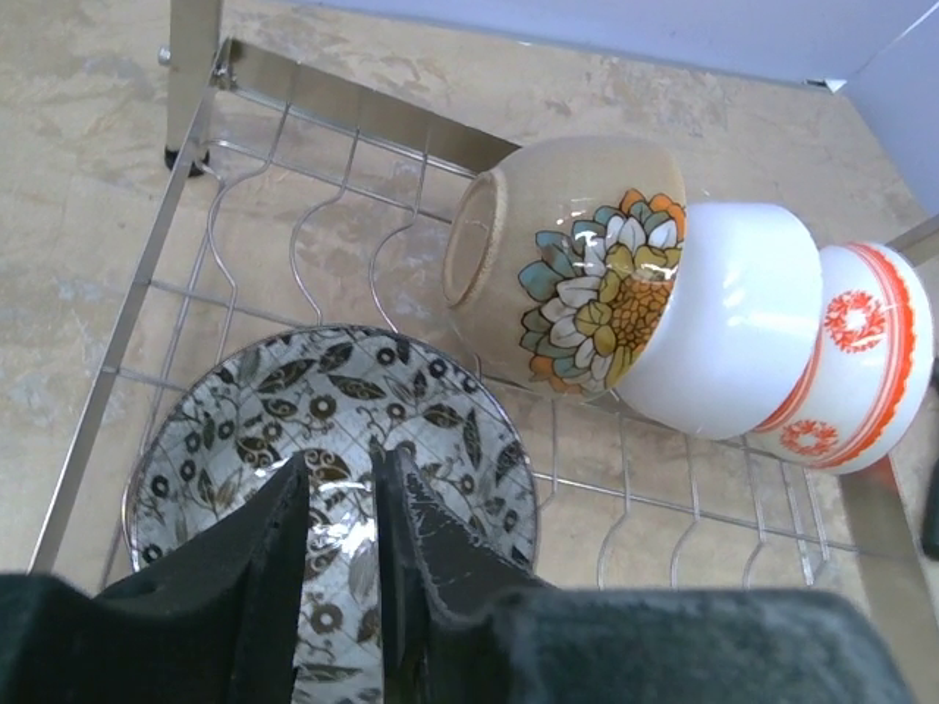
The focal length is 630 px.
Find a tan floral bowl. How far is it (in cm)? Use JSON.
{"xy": [568, 264], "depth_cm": 22.1}
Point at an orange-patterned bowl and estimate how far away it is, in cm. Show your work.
Location: (876, 352)
Endpoints: (818, 469), (899, 254)
Apparent size = √((899 - 818)² + (469 - 254)²) = 230 px
Physical size ≈ 10.0 cm
Depth = focal length · physical size / apparent size = 630 · 10.0 / 230 = 27.4 cm
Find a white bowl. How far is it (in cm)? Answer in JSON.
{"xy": [729, 316], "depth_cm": 24.2}
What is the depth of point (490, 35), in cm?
48.8
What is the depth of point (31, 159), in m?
0.311
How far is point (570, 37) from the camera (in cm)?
53.7
